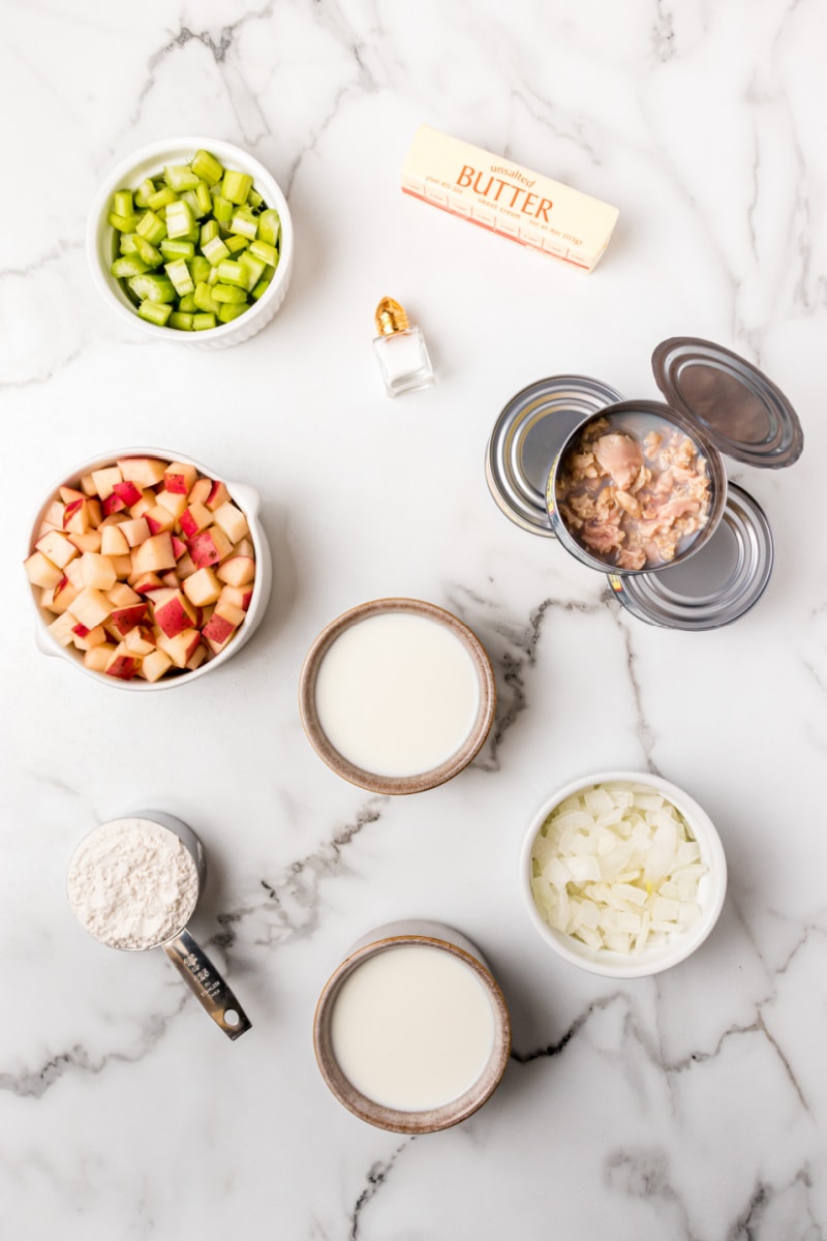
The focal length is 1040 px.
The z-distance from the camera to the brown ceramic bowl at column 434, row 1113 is 22 in.
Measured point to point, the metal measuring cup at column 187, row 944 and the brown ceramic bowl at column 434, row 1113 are 6 in apart.
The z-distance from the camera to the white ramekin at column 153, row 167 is 22 in.
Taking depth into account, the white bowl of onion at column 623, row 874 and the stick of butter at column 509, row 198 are 14 in apart.
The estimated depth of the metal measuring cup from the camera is 21 in.
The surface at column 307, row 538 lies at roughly 23 in from the camera.
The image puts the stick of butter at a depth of 22 in.
